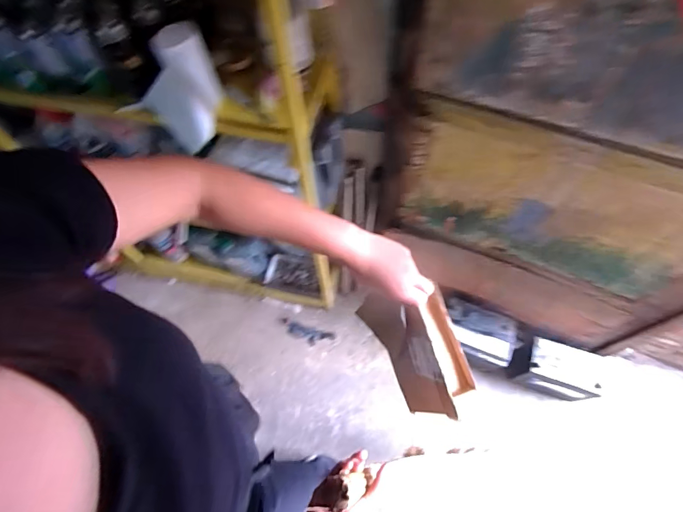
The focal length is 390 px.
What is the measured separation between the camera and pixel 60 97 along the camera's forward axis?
0.764 metres

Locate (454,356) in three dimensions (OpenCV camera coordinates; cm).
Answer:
(19.4, 17.4, 67.9)

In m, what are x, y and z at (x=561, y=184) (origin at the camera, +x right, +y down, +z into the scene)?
(0.455, -0.147, 0.813)

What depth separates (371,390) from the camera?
56.60 inches

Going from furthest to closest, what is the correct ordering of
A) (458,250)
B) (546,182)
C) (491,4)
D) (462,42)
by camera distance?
(458,250)
(546,182)
(462,42)
(491,4)

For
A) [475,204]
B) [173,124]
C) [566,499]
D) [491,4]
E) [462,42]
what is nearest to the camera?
[491,4]

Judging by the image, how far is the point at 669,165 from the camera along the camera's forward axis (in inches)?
26.40

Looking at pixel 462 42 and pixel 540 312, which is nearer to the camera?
pixel 462 42

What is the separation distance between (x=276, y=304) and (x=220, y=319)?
0.229 meters

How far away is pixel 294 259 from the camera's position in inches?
59.38

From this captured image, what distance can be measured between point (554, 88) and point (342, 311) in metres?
1.090

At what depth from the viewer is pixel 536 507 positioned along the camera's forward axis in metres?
1.307

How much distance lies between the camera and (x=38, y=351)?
206 mm

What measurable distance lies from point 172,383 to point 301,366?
1231mm

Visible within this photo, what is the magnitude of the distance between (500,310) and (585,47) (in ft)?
2.979

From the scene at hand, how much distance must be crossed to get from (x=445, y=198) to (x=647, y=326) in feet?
2.044

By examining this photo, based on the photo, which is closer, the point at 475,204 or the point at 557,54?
the point at 557,54

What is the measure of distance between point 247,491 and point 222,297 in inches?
46.17

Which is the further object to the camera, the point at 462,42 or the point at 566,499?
the point at 566,499

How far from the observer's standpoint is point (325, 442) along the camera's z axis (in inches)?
54.57

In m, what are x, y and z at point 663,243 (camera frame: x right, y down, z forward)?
(0.667, -0.025, 0.815)

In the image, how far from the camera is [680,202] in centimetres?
71.6

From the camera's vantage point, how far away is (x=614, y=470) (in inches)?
54.02
